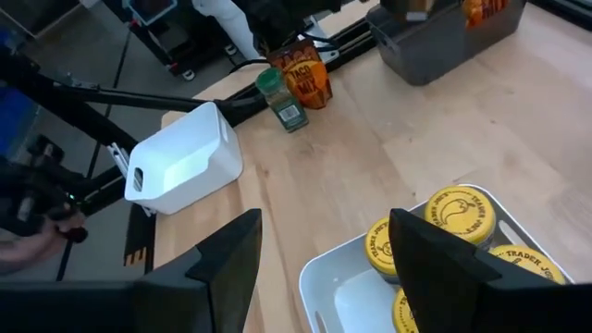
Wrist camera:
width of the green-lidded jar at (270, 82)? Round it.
Approximately 4cm
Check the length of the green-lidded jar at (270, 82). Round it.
Approximately 11cm
